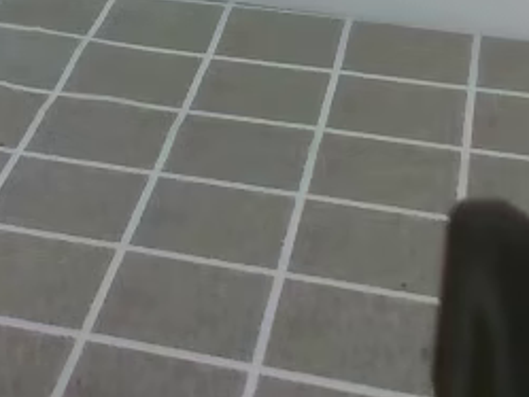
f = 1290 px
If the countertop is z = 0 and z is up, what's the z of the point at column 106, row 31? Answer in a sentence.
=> It's 0 inches up.
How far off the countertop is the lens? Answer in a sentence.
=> It's 10 inches up.
